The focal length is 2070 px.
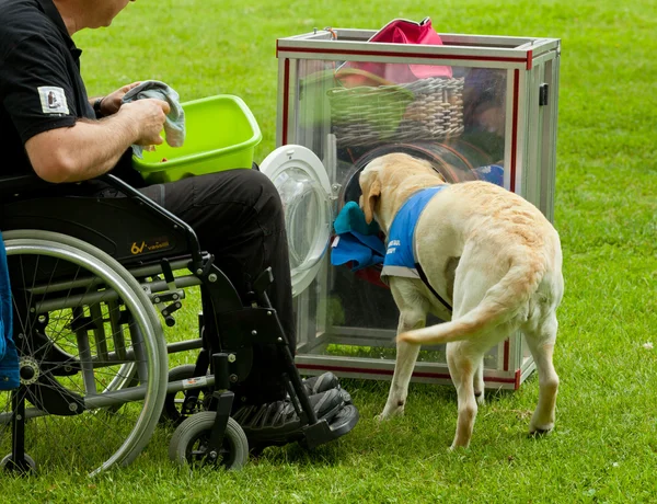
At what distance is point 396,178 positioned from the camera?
8.51m

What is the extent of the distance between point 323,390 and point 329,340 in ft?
5.70

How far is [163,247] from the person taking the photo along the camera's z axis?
6.62 m

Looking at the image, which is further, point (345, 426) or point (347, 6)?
point (347, 6)

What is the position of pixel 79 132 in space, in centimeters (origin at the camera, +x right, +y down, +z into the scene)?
(-73, -35, 611)

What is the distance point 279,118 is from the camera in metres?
8.92

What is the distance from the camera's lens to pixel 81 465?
7.09 m

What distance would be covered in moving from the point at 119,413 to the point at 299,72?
1726 mm

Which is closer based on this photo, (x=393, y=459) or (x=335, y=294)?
(x=393, y=459)

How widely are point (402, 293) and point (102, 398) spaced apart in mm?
1942

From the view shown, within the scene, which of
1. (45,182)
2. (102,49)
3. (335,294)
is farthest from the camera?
(102,49)

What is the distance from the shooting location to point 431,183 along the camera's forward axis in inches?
334

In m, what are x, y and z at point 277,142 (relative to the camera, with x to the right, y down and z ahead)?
(-0.22, -0.47, 8.91)

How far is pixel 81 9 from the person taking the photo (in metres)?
6.74

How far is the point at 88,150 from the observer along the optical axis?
6118mm

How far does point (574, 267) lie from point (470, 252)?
5.18m

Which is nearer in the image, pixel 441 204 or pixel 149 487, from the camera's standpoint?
pixel 149 487

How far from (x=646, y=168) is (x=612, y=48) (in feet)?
33.0

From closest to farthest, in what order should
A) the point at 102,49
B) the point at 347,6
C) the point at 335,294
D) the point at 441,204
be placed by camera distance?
the point at 441,204 < the point at 335,294 < the point at 102,49 < the point at 347,6

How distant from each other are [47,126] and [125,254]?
0.71m

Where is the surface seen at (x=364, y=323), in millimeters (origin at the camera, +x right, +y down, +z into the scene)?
(160, 323, 9334)

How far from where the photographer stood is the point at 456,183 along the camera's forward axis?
8611 millimetres

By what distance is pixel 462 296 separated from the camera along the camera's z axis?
24.1ft
